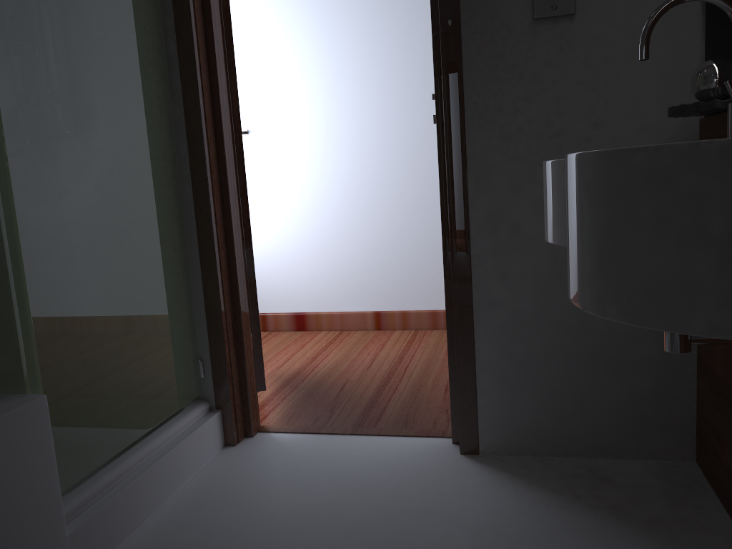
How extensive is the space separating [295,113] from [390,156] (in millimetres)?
591

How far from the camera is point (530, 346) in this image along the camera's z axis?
1851 mm

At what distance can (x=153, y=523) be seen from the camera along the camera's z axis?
167 centimetres

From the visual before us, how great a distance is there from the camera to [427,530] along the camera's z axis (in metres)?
1.55

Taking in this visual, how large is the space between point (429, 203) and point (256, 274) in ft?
3.62

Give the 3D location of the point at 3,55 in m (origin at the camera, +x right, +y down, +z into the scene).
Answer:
(-0.76, -0.46, 1.34)

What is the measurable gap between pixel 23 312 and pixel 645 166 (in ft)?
4.11

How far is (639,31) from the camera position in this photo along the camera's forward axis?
1.66 metres

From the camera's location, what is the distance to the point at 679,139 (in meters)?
1.67

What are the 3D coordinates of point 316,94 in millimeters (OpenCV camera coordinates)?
(-273, -991, 3480)

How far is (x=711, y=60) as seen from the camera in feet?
4.82

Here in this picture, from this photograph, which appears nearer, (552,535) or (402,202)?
(552,535)

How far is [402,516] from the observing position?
162 cm

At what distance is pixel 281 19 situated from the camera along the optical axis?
3.46 m

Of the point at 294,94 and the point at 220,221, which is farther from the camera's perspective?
the point at 294,94

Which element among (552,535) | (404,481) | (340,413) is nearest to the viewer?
(552,535)

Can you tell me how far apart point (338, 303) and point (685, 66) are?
2.34m

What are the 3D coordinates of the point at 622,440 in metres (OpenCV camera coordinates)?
(0.74, 0.48, 1.83)

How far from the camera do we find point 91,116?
5.28ft

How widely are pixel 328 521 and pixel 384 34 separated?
2574 mm

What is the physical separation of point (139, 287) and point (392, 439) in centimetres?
94

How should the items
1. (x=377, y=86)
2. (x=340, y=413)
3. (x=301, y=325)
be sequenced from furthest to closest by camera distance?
(x=301, y=325)
(x=377, y=86)
(x=340, y=413)

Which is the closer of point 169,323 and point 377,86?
point 169,323
